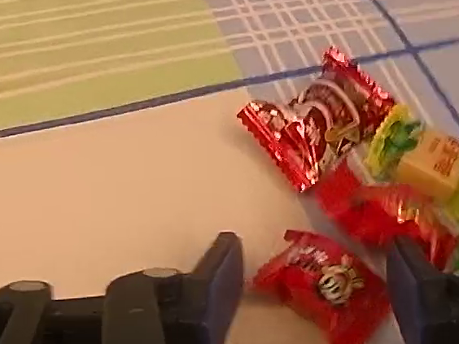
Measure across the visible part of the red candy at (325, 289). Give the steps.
True span: about 3.5 cm
Opposite edges: (281, 250), (375, 333)
Span in the image = sqrt((375 - 281)^2 + (333 - 250)^2) = 125 px
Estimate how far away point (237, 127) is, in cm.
20.8
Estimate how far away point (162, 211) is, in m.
0.18
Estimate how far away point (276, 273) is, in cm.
16.1
